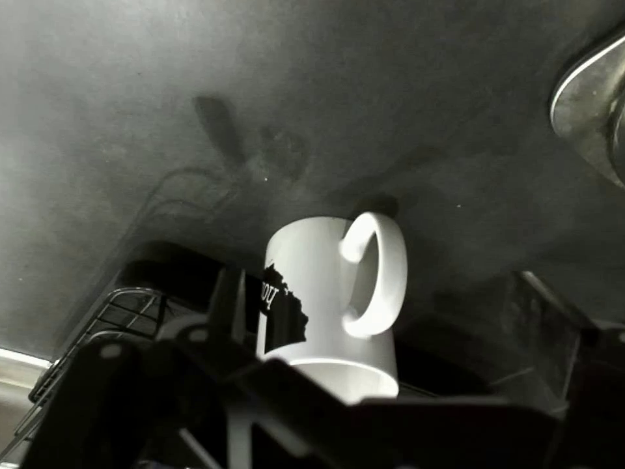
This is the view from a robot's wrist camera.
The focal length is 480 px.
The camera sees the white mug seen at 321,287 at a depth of 29 cm.
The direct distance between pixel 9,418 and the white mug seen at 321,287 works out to 84 cm.
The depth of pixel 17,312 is 43 cm.
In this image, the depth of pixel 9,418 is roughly 84 cm.
